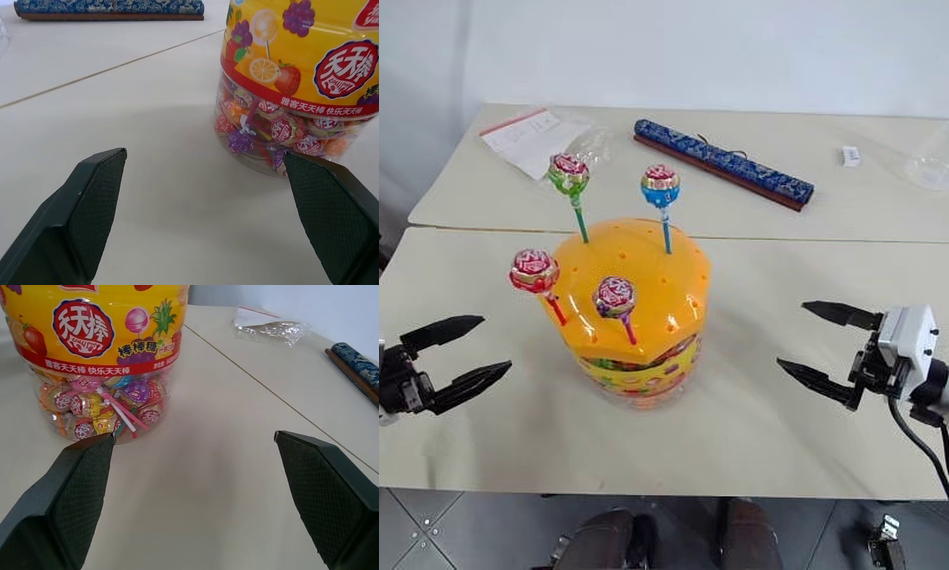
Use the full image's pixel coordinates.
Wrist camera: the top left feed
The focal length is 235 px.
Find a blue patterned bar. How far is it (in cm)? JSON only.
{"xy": [109, 9], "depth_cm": 35.1}
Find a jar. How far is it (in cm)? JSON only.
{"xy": [296, 89], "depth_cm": 12.0}
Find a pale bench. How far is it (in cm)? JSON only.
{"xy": [149, 119], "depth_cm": 20.0}
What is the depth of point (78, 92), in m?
0.22
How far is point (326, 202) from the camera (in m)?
0.07
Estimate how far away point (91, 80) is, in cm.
23.5
